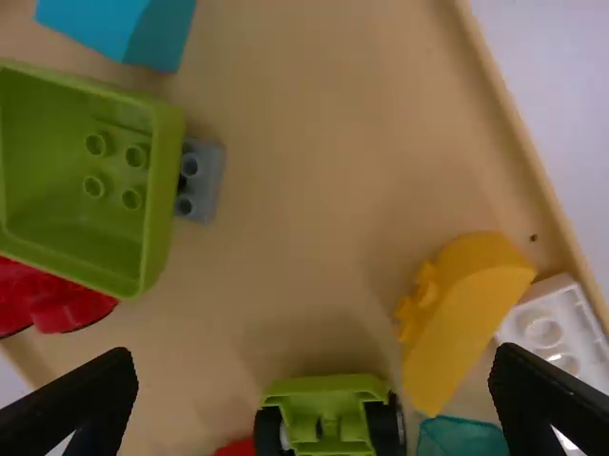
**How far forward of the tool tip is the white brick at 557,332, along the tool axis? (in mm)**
31 mm

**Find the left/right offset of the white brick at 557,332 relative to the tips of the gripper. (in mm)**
Right 86 mm

